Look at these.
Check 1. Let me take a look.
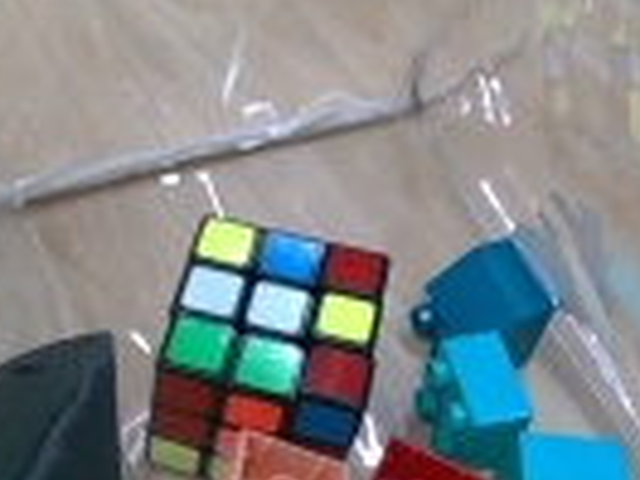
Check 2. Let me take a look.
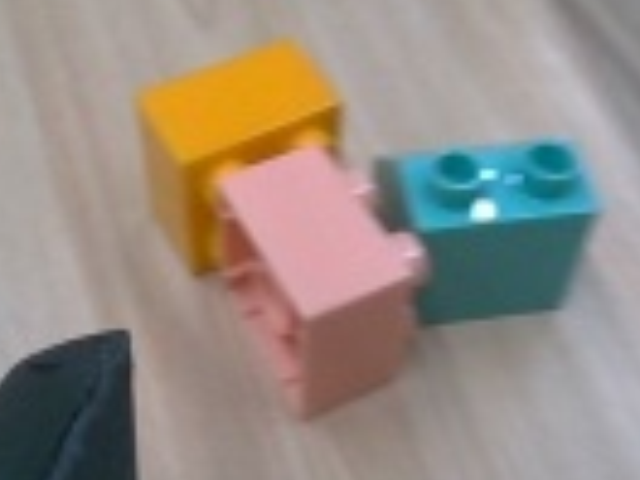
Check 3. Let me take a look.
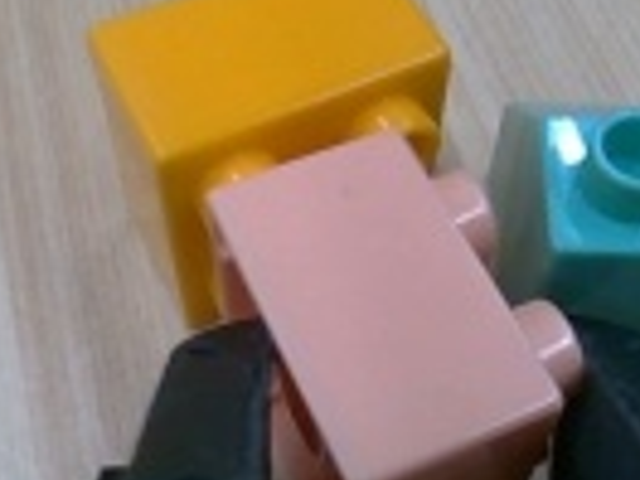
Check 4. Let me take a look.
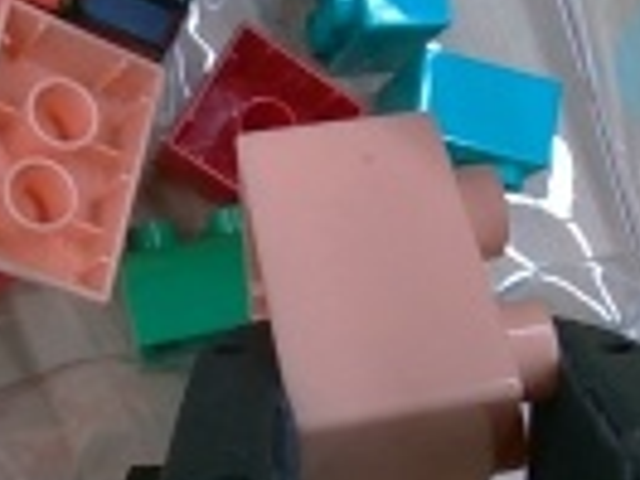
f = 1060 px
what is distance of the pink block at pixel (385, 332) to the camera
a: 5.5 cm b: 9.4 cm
b
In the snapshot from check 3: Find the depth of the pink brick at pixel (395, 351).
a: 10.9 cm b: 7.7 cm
b
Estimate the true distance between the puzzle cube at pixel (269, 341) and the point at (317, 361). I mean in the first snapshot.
1.4 cm
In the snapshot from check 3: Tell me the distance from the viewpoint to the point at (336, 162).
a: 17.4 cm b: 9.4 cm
b
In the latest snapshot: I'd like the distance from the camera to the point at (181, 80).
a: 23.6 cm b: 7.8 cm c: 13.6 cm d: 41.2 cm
a
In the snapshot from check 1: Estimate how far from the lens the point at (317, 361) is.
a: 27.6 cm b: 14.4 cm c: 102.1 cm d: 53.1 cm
a
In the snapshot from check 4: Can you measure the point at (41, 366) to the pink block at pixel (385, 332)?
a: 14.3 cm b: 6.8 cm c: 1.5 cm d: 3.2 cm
a
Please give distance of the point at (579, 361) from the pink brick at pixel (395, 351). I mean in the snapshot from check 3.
1.6 cm
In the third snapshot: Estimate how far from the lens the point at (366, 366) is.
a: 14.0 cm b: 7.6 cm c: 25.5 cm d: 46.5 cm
b
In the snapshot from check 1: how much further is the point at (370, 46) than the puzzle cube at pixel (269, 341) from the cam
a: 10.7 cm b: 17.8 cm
b
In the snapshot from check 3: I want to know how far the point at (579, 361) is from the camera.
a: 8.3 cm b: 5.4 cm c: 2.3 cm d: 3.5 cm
a
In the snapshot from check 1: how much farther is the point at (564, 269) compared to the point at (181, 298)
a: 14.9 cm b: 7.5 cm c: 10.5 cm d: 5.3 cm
c
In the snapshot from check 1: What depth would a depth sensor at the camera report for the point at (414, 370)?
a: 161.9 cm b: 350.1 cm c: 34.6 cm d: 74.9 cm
c
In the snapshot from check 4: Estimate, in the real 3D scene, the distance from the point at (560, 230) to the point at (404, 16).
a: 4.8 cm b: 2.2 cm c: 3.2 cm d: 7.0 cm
d
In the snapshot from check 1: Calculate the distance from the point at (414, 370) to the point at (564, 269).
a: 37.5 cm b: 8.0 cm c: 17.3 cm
b
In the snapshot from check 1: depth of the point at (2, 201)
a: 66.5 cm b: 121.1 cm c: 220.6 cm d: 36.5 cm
d
